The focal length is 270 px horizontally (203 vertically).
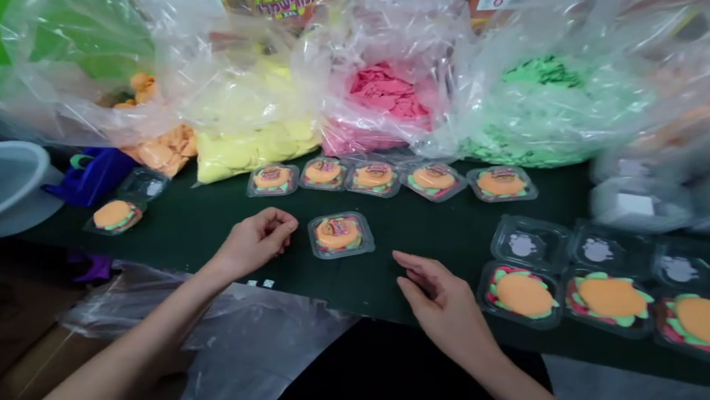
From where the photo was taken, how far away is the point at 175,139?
0.520 meters

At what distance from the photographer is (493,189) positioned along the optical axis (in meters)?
0.429

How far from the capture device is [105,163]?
0.479 m

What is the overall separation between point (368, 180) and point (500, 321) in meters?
0.299

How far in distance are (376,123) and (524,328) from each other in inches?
15.47

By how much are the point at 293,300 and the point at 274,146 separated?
57.1 cm

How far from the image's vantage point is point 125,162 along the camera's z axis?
0.505 metres

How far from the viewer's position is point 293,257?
39.7 centimetres

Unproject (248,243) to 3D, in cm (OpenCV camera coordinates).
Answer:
(-12.8, 6.8, 30.7)

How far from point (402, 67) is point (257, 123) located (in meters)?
0.295

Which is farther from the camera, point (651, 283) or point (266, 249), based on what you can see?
point (651, 283)

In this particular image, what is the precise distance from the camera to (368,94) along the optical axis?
1.790 feet

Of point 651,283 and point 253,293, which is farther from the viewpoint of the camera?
point 253,293

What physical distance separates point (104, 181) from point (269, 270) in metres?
0.412

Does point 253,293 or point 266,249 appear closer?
point 266,249

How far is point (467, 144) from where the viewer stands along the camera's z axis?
0.483 m

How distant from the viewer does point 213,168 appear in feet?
1.552

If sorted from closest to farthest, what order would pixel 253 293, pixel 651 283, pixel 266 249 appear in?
pixel 266 249
pixel 651 283
pixel 253 293

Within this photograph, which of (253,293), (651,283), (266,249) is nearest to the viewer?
(266,249)

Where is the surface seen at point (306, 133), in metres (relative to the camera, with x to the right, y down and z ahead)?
(-0.096, -0.168, 0.514)

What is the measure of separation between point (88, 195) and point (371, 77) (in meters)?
0.627

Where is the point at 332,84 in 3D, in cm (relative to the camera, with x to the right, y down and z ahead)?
(-4.5, -27.8, 50.3)

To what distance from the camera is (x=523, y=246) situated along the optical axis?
0.398m
